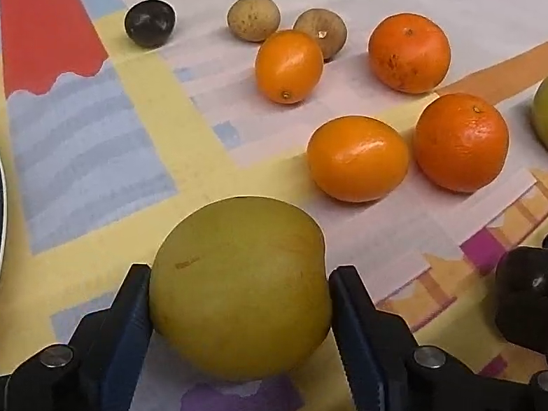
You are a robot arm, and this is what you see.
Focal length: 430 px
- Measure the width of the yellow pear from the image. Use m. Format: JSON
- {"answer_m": 0.04}
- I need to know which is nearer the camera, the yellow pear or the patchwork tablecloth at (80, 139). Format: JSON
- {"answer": "yellow pear"}
